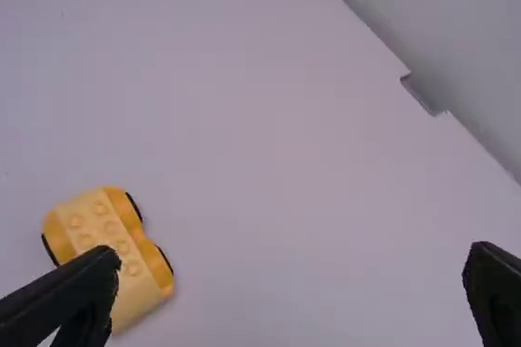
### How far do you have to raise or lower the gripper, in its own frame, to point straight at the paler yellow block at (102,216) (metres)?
down: 0.087

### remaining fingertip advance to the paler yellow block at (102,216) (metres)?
0.126

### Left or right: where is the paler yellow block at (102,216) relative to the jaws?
left

